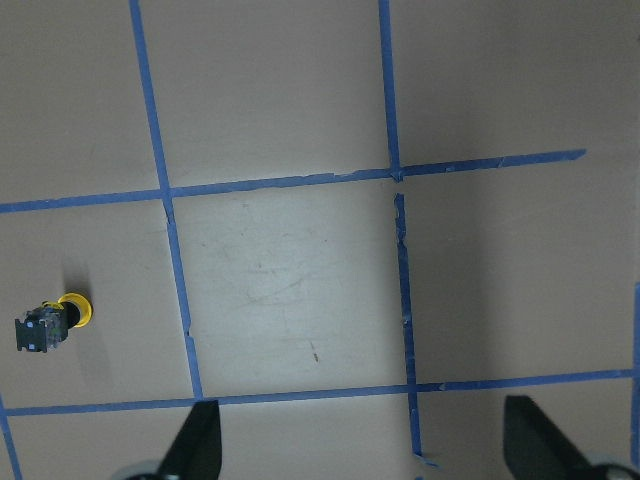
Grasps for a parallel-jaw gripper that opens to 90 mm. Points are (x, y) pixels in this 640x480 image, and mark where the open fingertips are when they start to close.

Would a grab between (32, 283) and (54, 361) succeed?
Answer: Yes

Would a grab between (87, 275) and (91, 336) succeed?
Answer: No

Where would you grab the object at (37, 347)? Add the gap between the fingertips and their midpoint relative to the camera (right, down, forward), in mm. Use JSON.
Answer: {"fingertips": [[36, 297], [74, 344]], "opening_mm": 61, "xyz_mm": [-272, 81, 471]}

